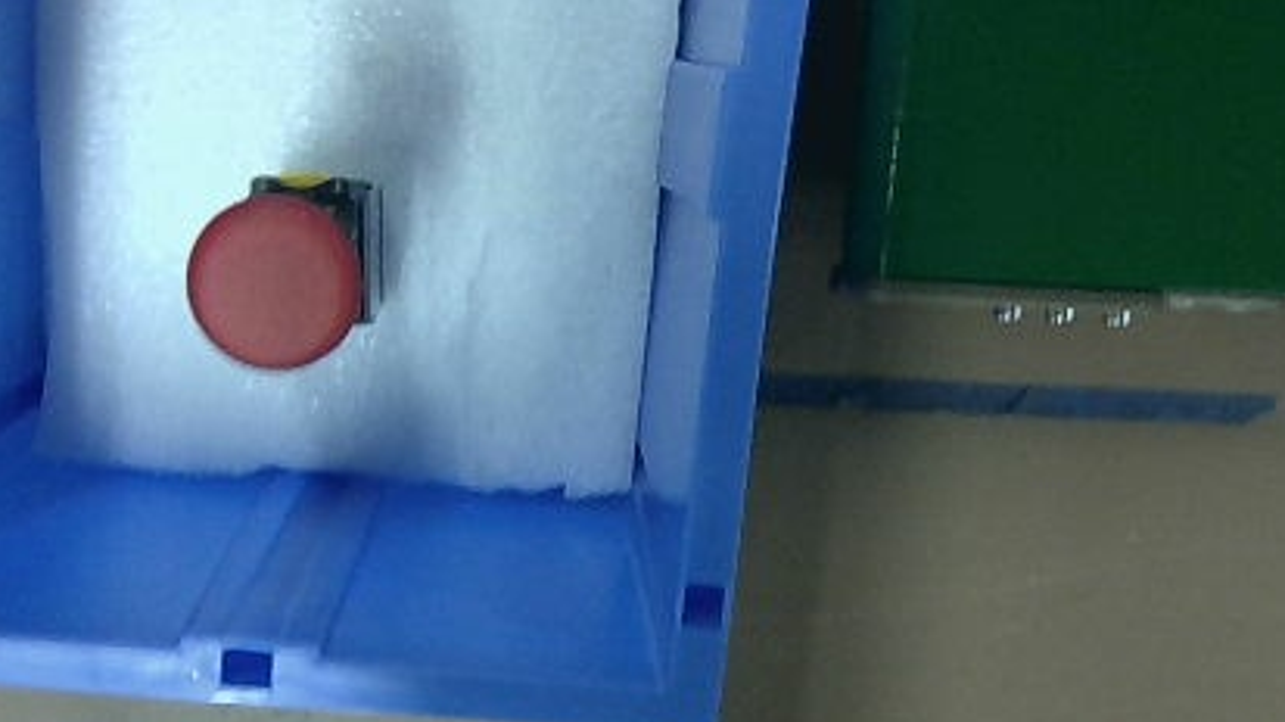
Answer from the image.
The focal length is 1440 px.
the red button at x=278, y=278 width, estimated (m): 0.038
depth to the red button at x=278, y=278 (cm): 31.4
